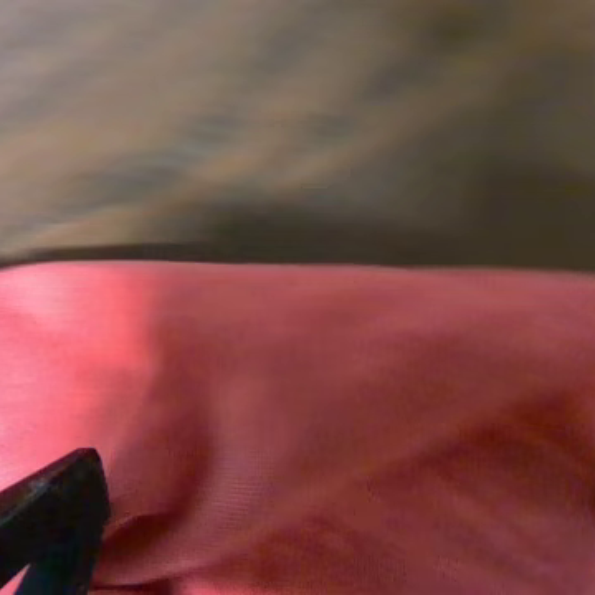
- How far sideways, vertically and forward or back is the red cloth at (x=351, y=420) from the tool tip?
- Right by 1 mm, then up by 0 mm, then forward by 20 mm.
